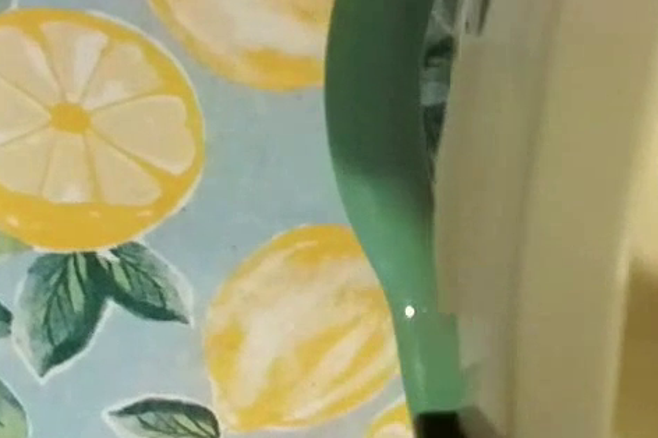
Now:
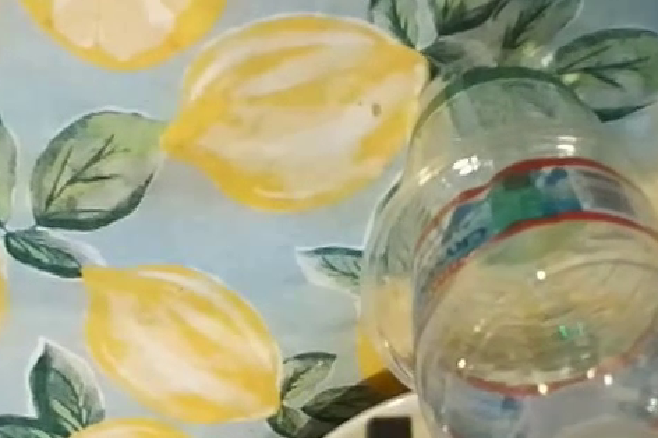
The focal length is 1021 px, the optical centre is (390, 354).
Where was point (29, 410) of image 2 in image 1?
out of view
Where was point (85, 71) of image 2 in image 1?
out of view
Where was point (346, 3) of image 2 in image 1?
out of view
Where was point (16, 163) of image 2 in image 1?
out of view
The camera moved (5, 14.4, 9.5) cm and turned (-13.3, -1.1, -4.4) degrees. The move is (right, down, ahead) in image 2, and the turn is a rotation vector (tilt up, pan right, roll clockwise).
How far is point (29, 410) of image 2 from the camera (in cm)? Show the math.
In image 1: out of view, so can't triangulate
Estimated depth ≈ 43.1 cm
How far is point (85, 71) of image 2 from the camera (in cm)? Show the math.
In image 1: out of view, so can't triangulate
Estimated depth ≈ 34.5 cm
